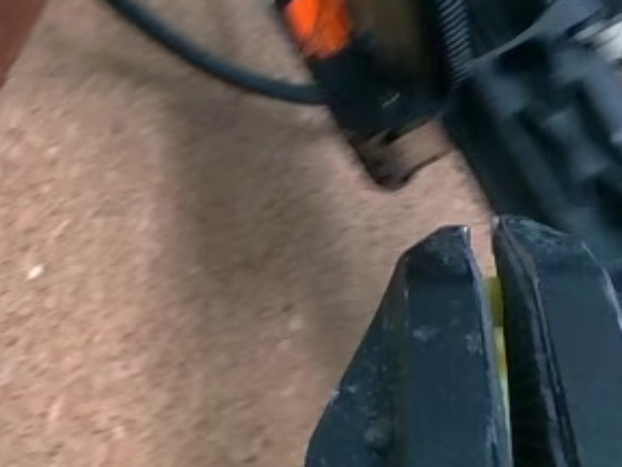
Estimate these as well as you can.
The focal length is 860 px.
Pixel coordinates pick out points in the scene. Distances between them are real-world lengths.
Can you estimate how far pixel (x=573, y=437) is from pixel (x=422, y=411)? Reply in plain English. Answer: Around 1.2 centimeters, point to point.
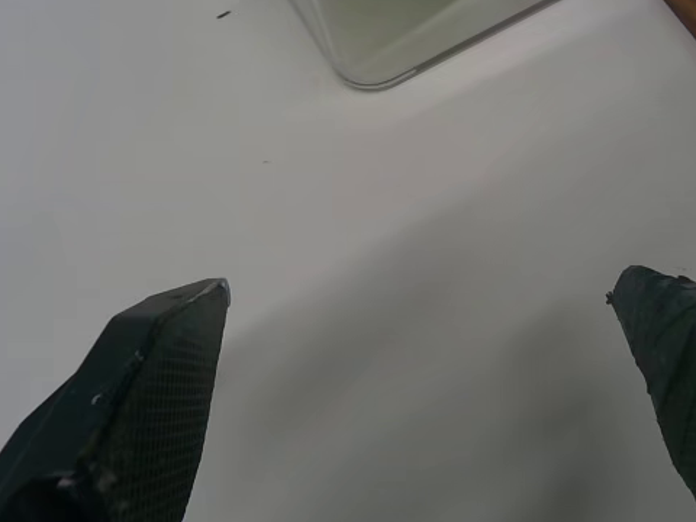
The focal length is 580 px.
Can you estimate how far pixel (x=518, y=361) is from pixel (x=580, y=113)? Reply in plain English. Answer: Around 7.5 centimeters, point to point.
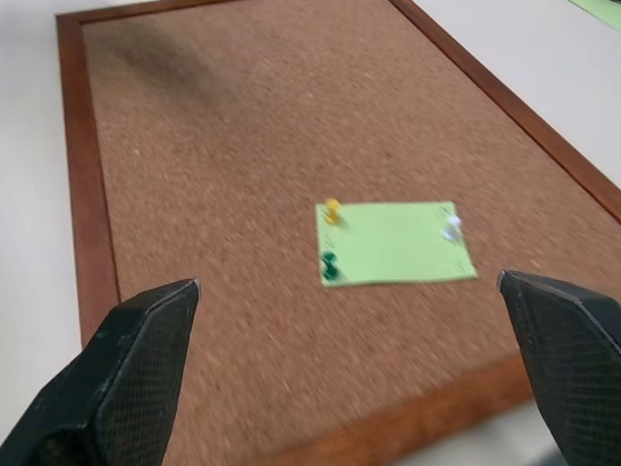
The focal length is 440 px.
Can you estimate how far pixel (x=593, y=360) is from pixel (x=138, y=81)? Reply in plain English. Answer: Around 30.7 centimeters, point to point.
